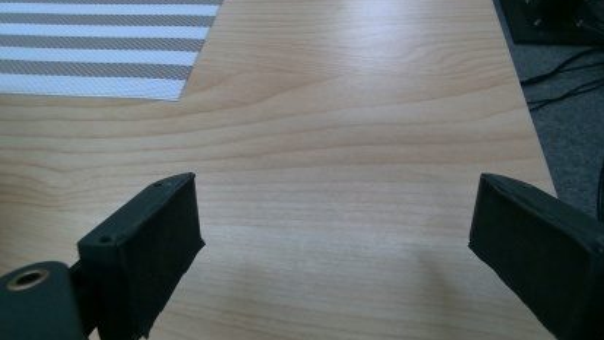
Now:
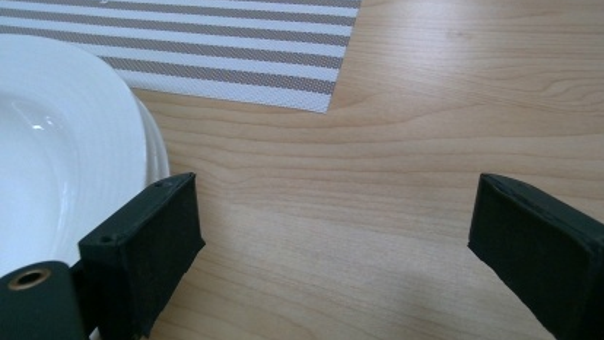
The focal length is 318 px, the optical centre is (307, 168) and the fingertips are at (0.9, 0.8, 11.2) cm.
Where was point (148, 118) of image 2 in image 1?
out of view
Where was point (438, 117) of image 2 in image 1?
[295, 93]
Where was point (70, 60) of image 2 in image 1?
out of view
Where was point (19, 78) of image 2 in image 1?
out of view
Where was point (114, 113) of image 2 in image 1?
out of view
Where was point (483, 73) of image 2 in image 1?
[347, 43]
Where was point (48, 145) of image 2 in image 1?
out of view
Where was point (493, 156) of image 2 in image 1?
[349, 129]
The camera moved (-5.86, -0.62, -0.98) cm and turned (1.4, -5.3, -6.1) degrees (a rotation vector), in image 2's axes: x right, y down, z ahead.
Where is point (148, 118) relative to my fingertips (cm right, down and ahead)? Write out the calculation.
Same point in image 1: out of view, so can't triangulate
Depth by eye ≈ 13.0 cm
Right of the camera = (x - centre x) × depth / focal length = (148 - 307) × 13.0 / 318 = -6.5 cm
Down from the camera = (y - centre y) × depth / focal length = (118 - 168) × 13.0 / 318 = -2.0 cm
From the fingertips = (right, down, depth) - fingertips = (-6.5, -2.0, 13.0) - (0.9, 0.8, 11.2) = (-7.4, -2.8, 1.8) cm
Is that point where the fingertips would close? no
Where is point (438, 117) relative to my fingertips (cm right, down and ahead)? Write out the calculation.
Same point in image 1: (295, 93)
Lens distortion: small
With the camera's turn undone = (295, 93) rotated by (-1.4, 5.3, 6.1) degrees = (332, 102)
Parallax in x = 332 - 438 = -106 px
Pixels from centre = 332 - 307 = 25 px
Depth = (focal length × move right - pixels from centre × move ahead) / parallax = (318 × (-5.86) - 25 × (-0.98)) / (-106) = (-1863.48 - (-24.5)) / (-106) = -1838.98 / (-106) = 17.3 cm
Right of the camera = (x - centre x) × depth / focal length = (438 - 307) × 17.3 / 318 = 7.1 cm
Down from the camera = (y - centre y) × depth / focal length = (117 - 168) × 17.3 / 318 = -2.8 cm
From the fingertips = (right, down, depth) - fingertips = (7.1, -2.8, 17.3) - (0.9, 0.8, 11.2) = (6.2, -3.6, 6.1) cm
Is that point where the fingertips would close? no
